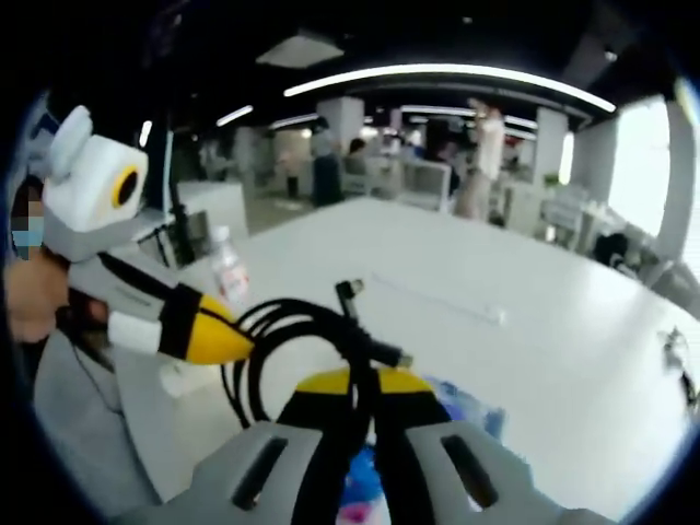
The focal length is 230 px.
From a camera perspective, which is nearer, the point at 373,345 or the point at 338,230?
the point at 373,345

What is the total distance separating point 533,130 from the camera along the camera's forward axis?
3.545 metres

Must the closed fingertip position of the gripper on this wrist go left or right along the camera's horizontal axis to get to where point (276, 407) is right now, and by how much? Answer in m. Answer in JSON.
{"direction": "left", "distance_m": 0.119}

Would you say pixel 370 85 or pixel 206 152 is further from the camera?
pixel 370 85

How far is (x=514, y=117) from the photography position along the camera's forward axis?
3683 mm

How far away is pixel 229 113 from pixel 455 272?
5.616 m

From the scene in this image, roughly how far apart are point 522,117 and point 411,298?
593.3cm

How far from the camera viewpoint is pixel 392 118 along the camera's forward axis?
2.884 m

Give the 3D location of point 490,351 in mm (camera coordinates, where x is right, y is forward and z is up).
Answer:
(211, 320, -139)

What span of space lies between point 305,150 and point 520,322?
517.6 centimetres

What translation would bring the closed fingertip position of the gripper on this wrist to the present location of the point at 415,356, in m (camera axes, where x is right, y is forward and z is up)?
(0.069, 0.197, -0.079)

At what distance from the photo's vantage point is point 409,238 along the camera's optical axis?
0.705 metres

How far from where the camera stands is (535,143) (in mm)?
3567

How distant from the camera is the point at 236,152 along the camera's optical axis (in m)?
4.185

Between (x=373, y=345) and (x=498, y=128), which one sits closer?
(x=373, y=345)

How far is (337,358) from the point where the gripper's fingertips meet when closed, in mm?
215

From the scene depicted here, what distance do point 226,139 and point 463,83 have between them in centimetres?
518.7

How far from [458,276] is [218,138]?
5.490 meters

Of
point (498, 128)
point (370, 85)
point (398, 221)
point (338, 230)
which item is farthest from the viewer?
point (370, 85)

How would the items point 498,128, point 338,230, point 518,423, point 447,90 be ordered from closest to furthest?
point 518,423
point 338,230
point 498,128
point 447,90

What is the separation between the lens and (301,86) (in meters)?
3.704

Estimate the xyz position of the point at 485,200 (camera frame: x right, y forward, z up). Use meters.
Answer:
(1.388, 2.279, 0.738)

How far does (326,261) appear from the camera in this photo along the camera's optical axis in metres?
0.572

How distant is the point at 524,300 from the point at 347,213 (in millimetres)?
704

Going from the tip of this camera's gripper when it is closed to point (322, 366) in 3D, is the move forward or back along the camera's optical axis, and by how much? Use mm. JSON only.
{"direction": "forward", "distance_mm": 179}

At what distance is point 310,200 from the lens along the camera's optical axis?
156.78 inches

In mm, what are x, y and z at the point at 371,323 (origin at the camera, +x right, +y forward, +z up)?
(17, 389, -97)
